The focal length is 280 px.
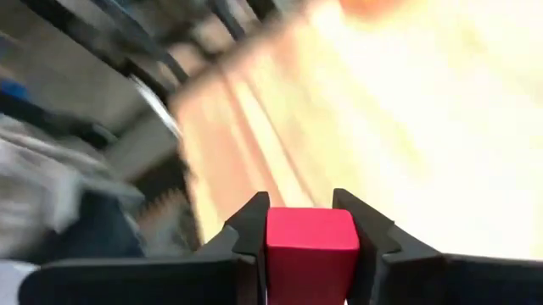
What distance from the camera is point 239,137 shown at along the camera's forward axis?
0.613 meters

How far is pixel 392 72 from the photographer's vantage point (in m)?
0.496

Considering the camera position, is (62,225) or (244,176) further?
(62,225)

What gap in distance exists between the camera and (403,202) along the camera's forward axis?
0.393 metres

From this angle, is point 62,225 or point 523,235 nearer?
point 523,235

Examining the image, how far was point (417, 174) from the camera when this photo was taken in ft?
1.313

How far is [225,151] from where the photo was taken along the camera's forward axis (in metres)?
0.616

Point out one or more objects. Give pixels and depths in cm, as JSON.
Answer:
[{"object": "red block", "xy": [309, 252], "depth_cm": 6.9}]

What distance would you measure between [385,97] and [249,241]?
0.480 metres

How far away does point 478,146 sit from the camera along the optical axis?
0.378 m

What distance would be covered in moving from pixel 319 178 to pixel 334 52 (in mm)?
288

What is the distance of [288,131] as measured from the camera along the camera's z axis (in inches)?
21.73

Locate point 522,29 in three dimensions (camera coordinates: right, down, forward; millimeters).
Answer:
(386, -194, 419)

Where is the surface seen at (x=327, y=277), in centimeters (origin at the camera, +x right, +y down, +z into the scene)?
(1.5, 3.3, 7.2)

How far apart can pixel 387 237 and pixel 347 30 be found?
620mm

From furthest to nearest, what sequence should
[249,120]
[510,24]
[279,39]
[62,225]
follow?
1. [62,225]
2. [279,39]
3. [249,120]
4. [510,24]

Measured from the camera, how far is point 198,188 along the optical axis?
604mm

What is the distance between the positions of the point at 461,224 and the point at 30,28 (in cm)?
585.8
